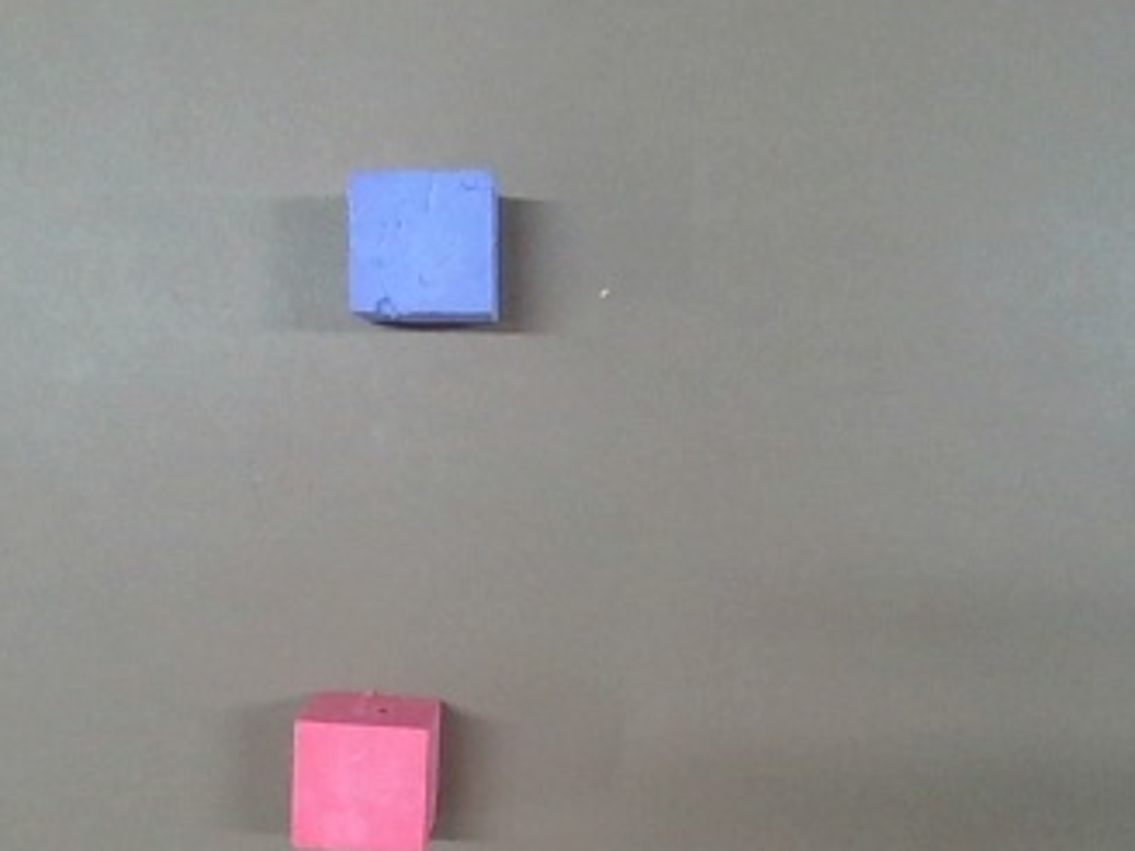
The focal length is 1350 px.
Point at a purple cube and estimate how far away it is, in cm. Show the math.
Location: (423, 226)
Edges: (423, 171), (423, 323)
Apparent size = 323 − 171 = 152 px
True size ≈ 6.3 cm
Depth = focal length × true size / apparent size = 1350 × 6.3 / 152 = 56.0 cm
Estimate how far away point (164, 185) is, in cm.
61.9
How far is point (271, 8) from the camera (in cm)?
60.7
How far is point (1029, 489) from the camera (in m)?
0.624
